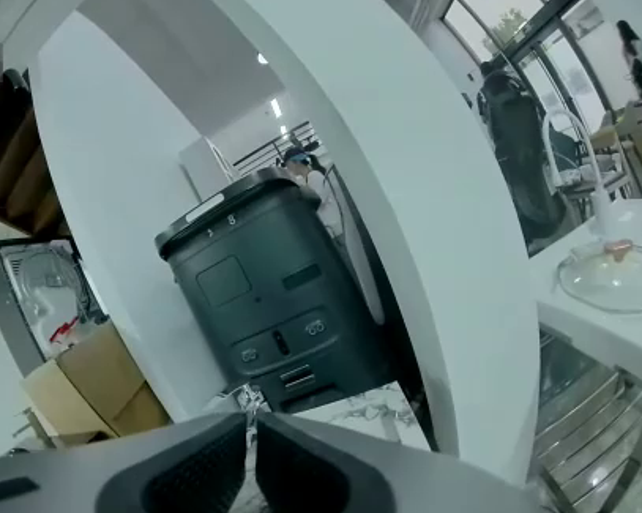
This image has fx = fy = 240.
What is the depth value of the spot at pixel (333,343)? 0.707 meters
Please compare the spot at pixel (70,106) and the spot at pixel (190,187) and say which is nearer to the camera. the spot at pixel (70,106)
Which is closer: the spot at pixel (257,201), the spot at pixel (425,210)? the spot at pixel (425,210)
